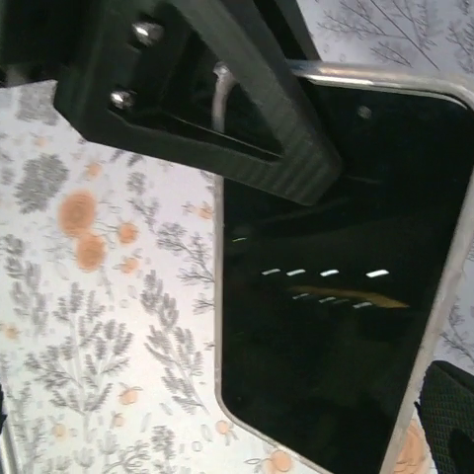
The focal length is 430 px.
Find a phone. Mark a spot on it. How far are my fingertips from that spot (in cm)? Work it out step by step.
Where the fingertips would meet: pixel (214, 391), depth ≈ 9.5 cm
Phone: pixel (339, 267), depth ≈ 12.8 cm
Ahead = object depth − fingertip depth = 12.8 − 9.5 = 3.3 cm
Right of the fingertips ≈ 3.8 cm
Down from the fingertips ≈ -2.6 cm
Straight-line distance = √(ahead² + right² + down²) = √(3.3² + 3.8² + (-2.6)²) = 5.7 cm
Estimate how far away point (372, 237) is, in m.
0.117
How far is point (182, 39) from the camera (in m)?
0.116
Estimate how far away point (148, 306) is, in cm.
32.3
